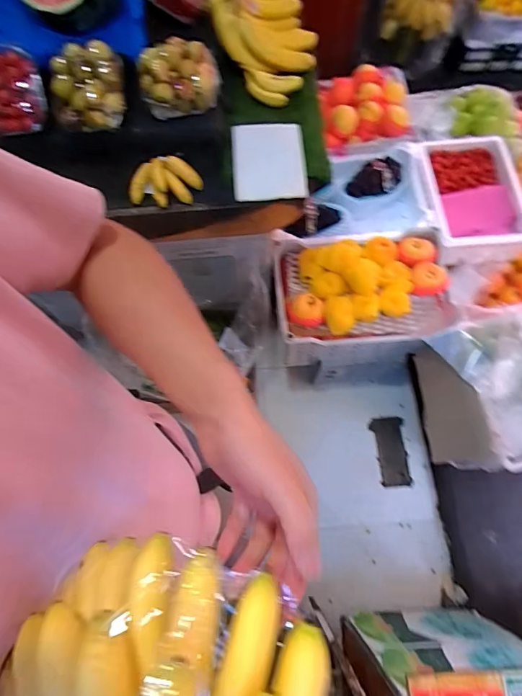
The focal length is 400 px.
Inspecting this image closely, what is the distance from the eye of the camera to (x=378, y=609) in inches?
49.02

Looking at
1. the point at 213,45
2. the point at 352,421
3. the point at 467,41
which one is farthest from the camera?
the point at 467,41

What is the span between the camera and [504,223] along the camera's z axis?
127.8 centimetres

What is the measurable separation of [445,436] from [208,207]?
3.424 ft

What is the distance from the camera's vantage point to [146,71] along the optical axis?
74.8cm

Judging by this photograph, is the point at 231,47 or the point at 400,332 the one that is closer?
the point at 231,47

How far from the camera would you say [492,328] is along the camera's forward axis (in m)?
1.05

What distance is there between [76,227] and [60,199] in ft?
0.07

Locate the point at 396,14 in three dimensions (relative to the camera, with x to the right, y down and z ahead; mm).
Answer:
(573, -1416, 1691)

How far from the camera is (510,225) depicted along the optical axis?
1.29 metres

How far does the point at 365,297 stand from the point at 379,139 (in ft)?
1.96

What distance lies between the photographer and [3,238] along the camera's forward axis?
27.3 centimetres

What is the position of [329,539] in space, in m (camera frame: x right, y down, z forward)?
(0.232, 0.653, 1.361)

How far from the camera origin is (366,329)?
116.1cm

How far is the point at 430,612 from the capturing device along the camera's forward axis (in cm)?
122.8

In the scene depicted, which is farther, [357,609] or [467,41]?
[467,41]

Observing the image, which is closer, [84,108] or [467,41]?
[84,108]

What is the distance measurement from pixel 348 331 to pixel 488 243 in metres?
0.54

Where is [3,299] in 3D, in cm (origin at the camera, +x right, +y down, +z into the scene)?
(-17.0, -3.2, 26.4)

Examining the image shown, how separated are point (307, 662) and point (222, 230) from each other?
2.638 ft

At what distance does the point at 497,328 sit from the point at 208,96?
0.89m

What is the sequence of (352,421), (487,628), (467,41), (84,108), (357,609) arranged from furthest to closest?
(467,41), (352,421), (357,609), (487,628), (84,108)

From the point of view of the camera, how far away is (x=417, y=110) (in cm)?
151.9
